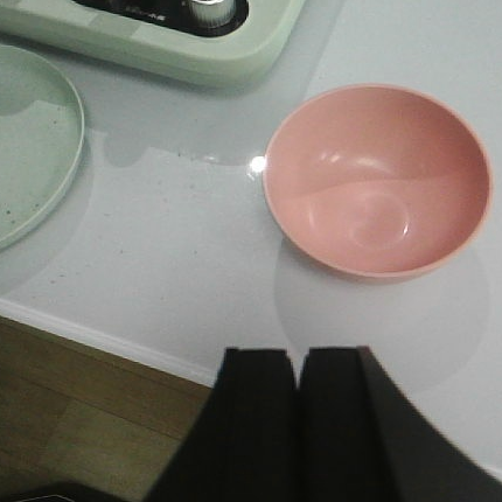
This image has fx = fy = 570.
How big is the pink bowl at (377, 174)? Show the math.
Physical span ~ 13.2 cm
Edges: (264, 180), (490, 180)
Span in pixels = 490 - 264 = 226 px
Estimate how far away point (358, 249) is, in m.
0.38
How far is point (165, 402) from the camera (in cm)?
110.0
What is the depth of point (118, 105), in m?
0.43
